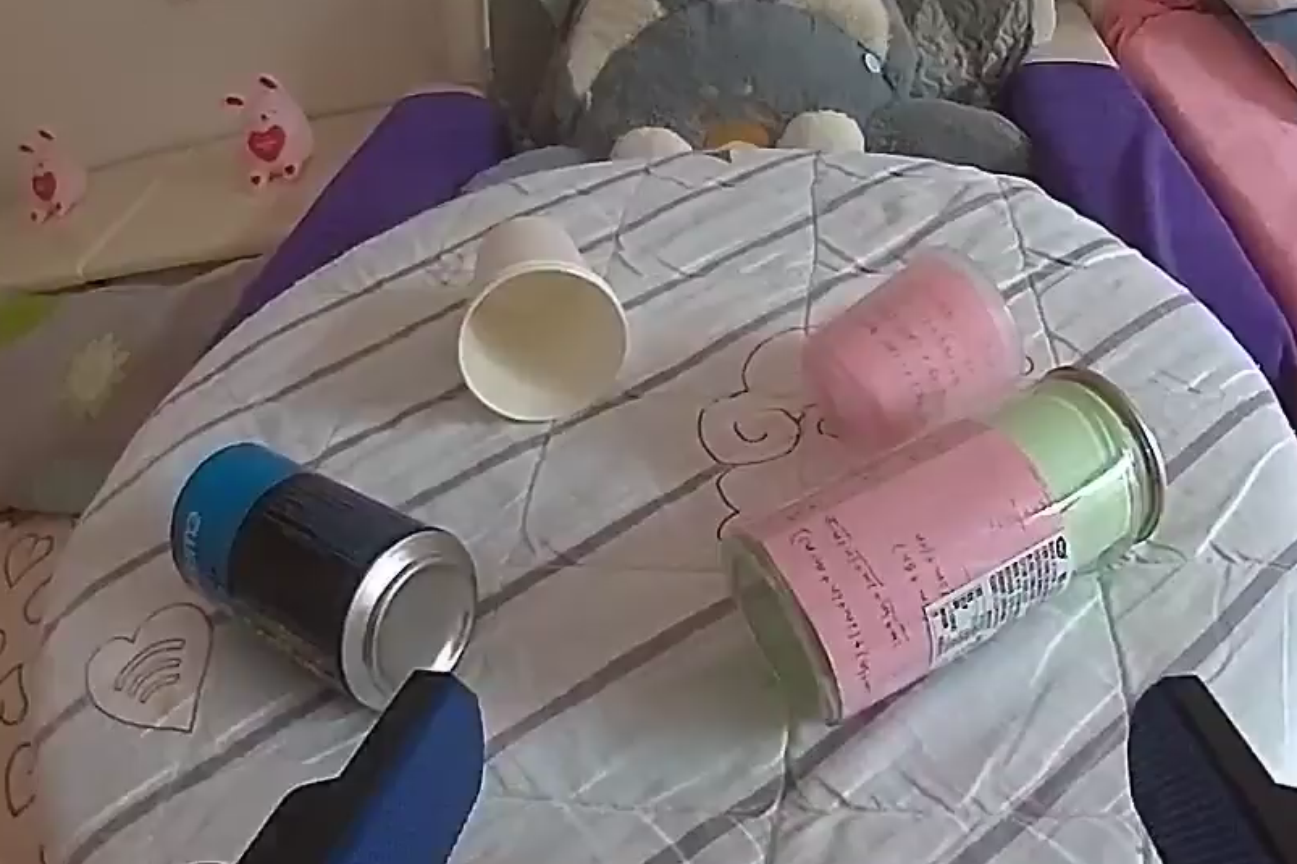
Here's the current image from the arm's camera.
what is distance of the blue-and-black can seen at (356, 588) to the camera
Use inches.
11.4
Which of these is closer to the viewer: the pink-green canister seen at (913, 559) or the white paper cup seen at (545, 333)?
pink-green canister
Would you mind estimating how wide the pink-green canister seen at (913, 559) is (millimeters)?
64
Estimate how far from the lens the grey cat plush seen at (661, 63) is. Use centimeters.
104.3
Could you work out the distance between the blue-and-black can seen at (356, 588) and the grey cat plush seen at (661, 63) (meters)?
0.881
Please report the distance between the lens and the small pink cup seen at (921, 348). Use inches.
14.8
